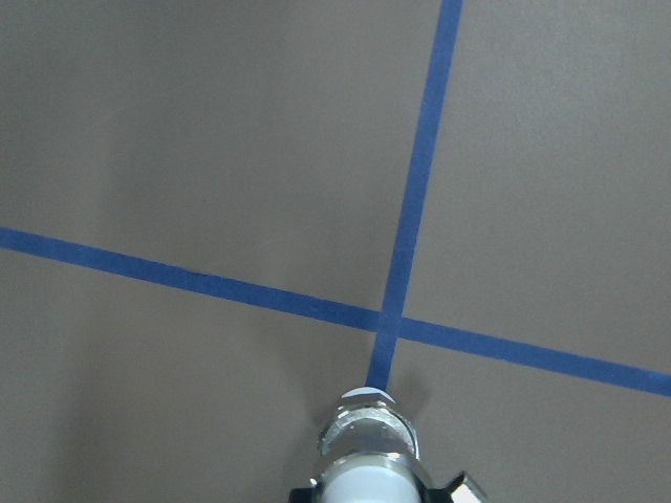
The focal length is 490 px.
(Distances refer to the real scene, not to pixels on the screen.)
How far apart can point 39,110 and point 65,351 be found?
0.391ft

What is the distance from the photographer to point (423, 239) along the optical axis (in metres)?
0.231

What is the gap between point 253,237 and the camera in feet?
0.768

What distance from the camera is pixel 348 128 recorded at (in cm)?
23.3

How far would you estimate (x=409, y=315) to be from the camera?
0.231m

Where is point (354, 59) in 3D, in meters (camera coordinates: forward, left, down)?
(0.234, -0.009, -0.094)

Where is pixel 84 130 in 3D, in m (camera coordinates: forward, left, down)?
(0.238, 0.123, -0.060)

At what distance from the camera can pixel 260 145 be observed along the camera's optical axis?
235 millimetres

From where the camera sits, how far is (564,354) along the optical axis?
0.228 m

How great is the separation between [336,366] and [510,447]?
0.090 m

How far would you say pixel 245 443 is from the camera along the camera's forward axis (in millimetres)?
233

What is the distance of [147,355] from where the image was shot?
0.235m

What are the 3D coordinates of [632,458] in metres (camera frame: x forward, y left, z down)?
(0.226, -0.139, 0.096)

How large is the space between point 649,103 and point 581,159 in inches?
1.65

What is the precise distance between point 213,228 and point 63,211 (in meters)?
0.075

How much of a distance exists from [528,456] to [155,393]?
179 mm

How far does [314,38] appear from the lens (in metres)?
0.235

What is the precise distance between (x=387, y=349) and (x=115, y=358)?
131 millimetres
